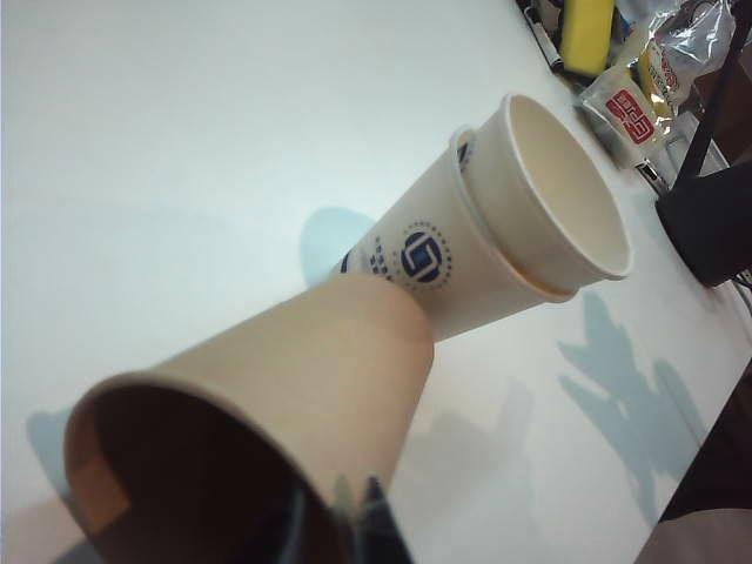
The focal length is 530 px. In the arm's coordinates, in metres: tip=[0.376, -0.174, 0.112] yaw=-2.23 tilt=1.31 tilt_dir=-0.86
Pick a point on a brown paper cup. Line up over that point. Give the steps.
Brown paper cup: at (183, 447)
Where the gripper would land: (322, 502)
Offset right in the image ≈ -0.007 m
Offset up in the image ≈ 0.032 m
Image right, in the arm's axes = (cos(yaw), sin(yaw)) = (cos(-2.23), sin(-2.23)) = (-0.612, -0.790)
Image up, in the arm's axes = (-sin(yaw), cos(yaw)) = (0.790, -0.612)
Move = offset right · image right + offset up · image up = -0.007 · (-0.612, -0.790) + 0.032 · (0.790, -0.612) = (0.030, -0.014) m
Goal = tip + move = (0.376, -0.174) + (0.030, -0.014) = (0.406, -0.188) m
Length of the move = √(0.030² + (-0.014)²) = 0.033 m
Lined up to begin with (within 0.02 m)? 0.033 ≥ 0.02, so no
